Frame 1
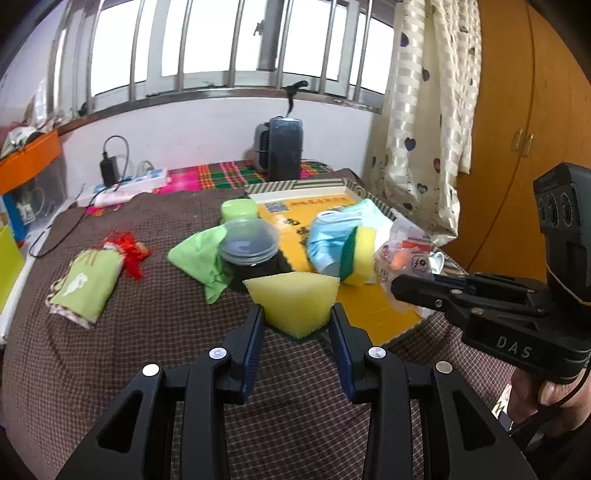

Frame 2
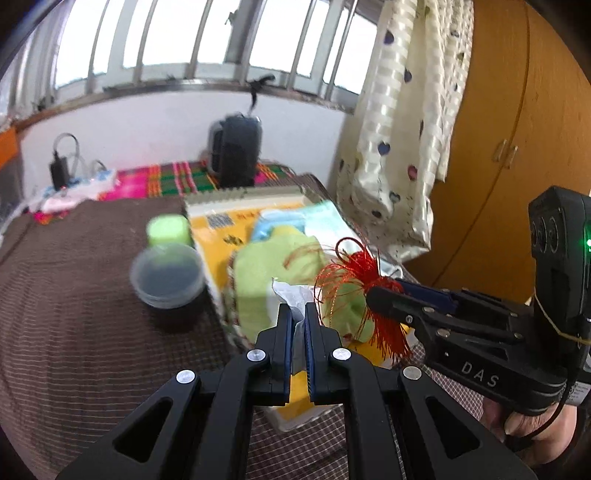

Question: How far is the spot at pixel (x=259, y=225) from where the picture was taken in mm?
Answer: 278 mm.

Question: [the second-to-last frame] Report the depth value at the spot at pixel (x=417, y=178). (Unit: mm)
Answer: 628 mm.

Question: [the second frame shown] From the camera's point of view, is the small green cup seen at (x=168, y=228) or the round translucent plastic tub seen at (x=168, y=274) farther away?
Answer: The small green cup.

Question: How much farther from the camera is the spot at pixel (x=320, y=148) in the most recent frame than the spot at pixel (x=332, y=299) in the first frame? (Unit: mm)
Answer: 594 mm.

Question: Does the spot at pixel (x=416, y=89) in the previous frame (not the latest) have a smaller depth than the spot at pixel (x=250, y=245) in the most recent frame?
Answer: Nope.

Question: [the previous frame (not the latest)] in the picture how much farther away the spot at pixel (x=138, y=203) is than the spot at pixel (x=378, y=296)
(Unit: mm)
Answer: 95 mm.

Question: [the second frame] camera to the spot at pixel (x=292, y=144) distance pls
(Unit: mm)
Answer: 653 mm.

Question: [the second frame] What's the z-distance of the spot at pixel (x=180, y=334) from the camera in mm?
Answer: 191 mm.

